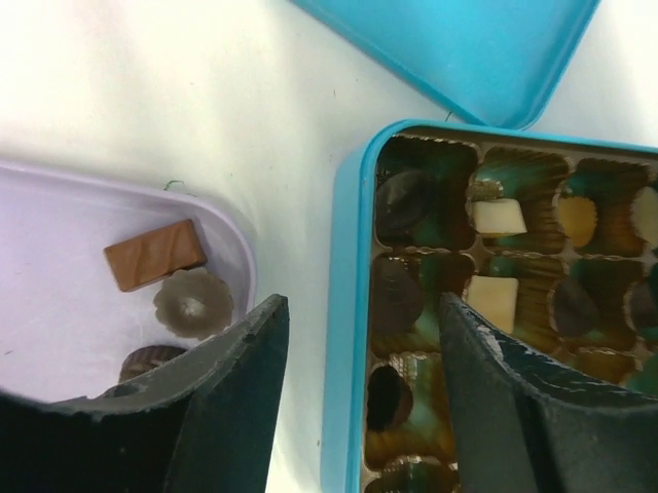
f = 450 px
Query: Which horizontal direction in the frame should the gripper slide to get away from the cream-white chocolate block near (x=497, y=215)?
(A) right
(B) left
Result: (B) left
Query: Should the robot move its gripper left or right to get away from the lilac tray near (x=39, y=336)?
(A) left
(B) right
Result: (B) right
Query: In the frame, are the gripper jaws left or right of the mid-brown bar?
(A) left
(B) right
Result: (B) right
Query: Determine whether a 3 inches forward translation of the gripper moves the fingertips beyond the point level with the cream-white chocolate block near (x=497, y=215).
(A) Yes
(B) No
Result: (A) Yes
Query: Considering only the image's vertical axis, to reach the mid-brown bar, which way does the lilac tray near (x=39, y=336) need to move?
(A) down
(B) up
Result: (B) up
